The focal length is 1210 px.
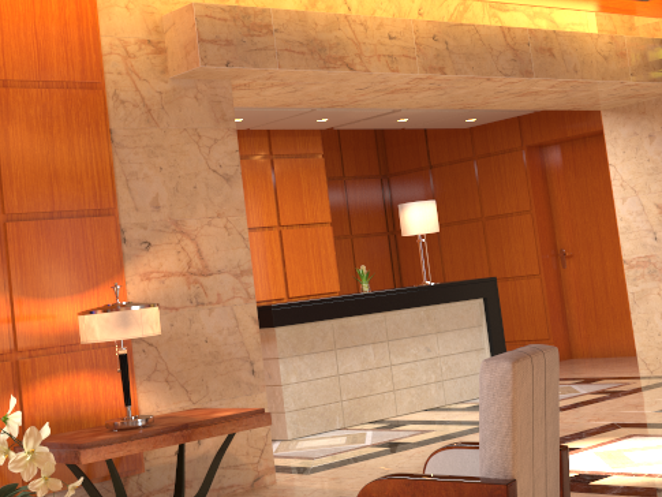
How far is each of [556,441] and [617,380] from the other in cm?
804

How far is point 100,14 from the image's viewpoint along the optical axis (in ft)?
24.9

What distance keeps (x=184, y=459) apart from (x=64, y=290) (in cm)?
123

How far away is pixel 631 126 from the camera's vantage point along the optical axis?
12.5 m

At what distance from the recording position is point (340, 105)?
1012 cm

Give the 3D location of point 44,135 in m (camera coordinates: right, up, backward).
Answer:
(-1.73, 0.68, -7.20)

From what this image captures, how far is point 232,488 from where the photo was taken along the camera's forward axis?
26.1 ft

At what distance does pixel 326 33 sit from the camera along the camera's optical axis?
332 inches

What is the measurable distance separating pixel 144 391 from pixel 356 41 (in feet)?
9.59

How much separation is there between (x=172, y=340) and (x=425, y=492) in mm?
3870

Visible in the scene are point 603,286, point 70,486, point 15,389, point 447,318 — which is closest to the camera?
point 70,486

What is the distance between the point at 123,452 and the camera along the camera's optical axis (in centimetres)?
636

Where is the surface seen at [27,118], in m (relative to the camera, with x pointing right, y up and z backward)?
(-1.82, 0.78, -7.13)

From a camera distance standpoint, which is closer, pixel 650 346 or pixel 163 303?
pixel 163 303

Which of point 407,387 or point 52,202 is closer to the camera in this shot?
point 52,202

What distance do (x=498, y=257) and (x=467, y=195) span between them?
92 centimetres

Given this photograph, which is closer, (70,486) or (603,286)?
(70,486)

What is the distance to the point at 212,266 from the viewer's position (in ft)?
26.2

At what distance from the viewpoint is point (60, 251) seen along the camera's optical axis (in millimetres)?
7199

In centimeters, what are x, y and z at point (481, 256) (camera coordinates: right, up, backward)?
(194, -9, -1583)

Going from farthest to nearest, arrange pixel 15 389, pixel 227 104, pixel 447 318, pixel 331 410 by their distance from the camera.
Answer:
pixel 447 318 > pixel 331 410 > pixel 227 104 > pixel 15 389

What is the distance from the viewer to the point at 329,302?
10.7m

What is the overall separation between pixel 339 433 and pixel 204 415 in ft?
11.9
